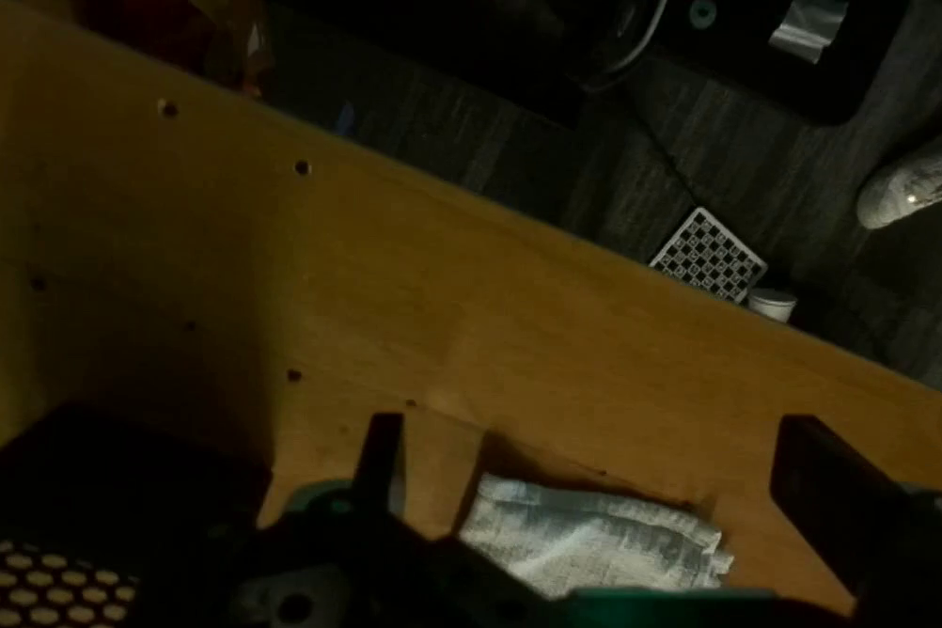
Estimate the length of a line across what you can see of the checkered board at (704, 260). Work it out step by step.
True size ≈ 20.6 cm
Opposite edges: (674, 234), (745, 295)
Apparent size = sqrt((745 - 674)^2 + (295 - 234)^2) = 94 px
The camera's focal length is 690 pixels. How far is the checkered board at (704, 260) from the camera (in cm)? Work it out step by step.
Depth = focal length * true size / apparent size = 690 * 20.6 / 94 = 151.2 cm
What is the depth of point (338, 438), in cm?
45.6
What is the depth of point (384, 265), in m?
0.432
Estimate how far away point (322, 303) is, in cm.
43.3
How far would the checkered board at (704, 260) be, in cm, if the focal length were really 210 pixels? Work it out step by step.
Depth = focal length * true size / apparent size = 210 * 20.6 / 94 = 46.0 cm
